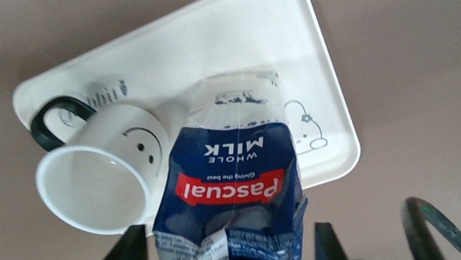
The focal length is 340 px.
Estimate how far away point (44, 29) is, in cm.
30.0
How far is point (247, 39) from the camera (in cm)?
29.4
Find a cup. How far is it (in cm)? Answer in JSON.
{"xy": [96, 179], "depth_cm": 30.3}
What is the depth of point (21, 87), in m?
0.32
